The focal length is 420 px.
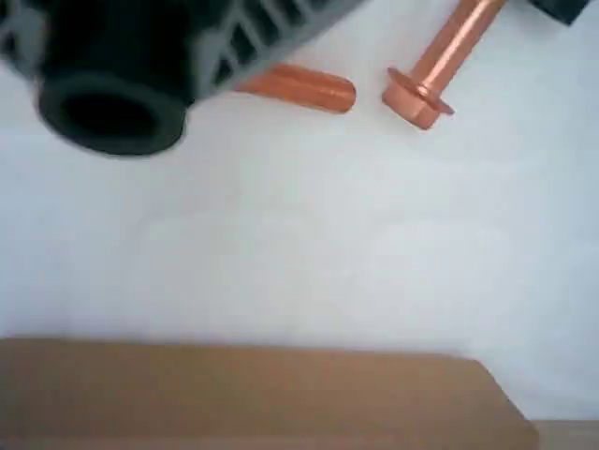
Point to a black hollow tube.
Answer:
(110, 112)

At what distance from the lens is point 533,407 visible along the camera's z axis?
186 mm

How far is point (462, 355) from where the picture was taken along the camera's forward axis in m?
0.183
